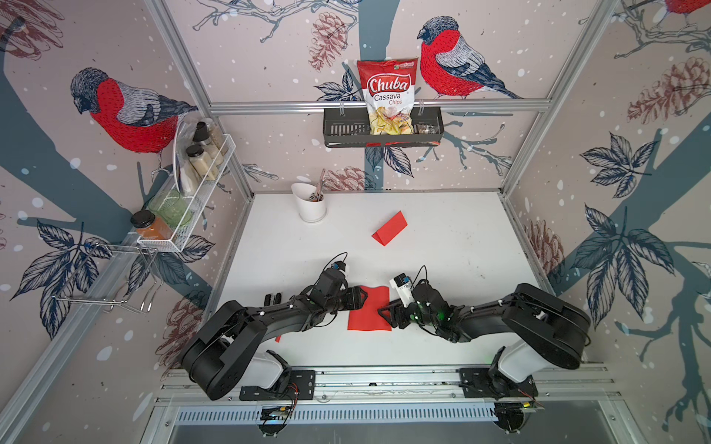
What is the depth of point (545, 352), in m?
0.465
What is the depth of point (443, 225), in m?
1.108
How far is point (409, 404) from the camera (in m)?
0.731
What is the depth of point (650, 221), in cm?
63.7
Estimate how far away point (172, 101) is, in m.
0.803
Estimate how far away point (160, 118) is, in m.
0.767
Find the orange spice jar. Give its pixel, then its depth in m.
(149, 225), 0.605 m
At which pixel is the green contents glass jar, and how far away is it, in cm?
(173, 211), 67.5 cm
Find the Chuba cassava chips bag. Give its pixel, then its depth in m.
(389, 86), 0.815 m
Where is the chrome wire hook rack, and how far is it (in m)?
(115, 275), 0.578 m
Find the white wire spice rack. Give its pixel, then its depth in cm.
(202, 150), 77.1 cm
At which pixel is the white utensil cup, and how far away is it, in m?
(309, 211), 1.091 m
